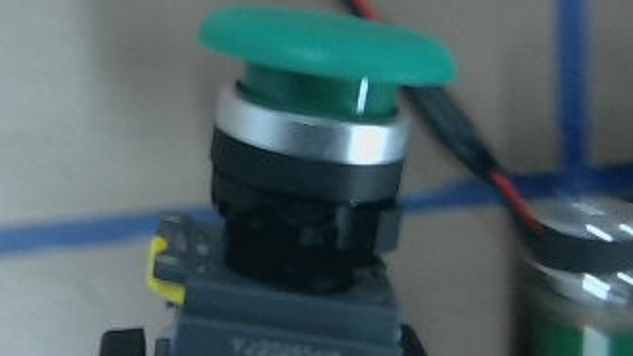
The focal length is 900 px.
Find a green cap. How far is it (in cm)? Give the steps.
Position in the image: (316, 64)
Edge pixels: (223, 53), (452, 78)
Size in the image = sqrt((452 - 223)**2 + (78 - 53)**2) = 230 px
Actual size ~ 3.6 cm
Distance from the camera = focal length * actual size / size in the image = 900 * 3.6 / 230 = 14.1 cm
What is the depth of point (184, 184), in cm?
28.0
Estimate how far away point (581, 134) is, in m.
0.287
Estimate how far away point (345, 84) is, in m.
0.138
